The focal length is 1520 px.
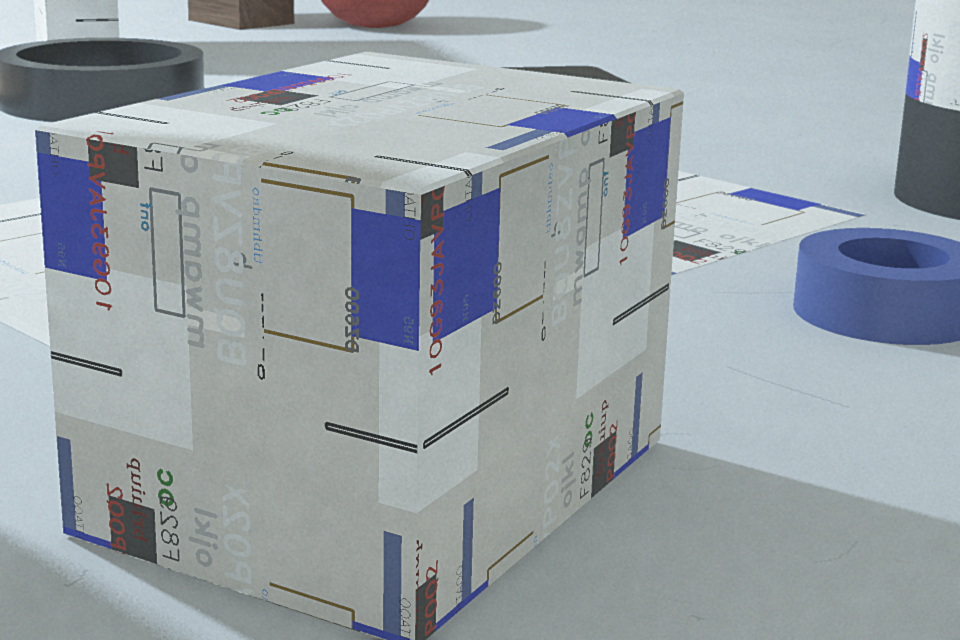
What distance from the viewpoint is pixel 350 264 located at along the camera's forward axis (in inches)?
9.88

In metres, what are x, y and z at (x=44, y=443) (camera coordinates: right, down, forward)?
(-0.100, 0.028, 0.348)

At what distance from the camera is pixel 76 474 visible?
298 mm

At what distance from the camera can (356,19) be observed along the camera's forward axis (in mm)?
959

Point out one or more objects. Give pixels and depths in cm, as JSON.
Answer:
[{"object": "box", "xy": [356, 324], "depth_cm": 25.4}]

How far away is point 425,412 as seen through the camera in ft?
0.836

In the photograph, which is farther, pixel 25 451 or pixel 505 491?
pixel 25 451

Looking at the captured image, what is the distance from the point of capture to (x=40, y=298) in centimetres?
44.6

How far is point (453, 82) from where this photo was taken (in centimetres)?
33.1

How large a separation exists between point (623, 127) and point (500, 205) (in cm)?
5.1

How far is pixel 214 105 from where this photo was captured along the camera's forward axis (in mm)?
300

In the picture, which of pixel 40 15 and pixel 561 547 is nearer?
pixel 561 547

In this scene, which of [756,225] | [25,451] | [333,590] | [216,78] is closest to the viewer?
[333,590]

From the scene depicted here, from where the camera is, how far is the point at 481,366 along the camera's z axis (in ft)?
0.885

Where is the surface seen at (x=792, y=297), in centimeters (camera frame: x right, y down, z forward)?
(9.6, -0.7, 46.6)

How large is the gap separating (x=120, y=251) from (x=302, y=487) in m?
0.054

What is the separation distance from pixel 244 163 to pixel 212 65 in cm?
59.6

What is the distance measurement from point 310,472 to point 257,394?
1.7 cm
